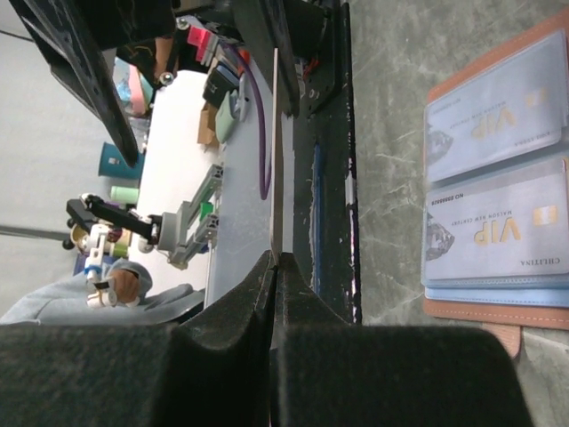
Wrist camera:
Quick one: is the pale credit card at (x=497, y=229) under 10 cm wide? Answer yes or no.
Yes
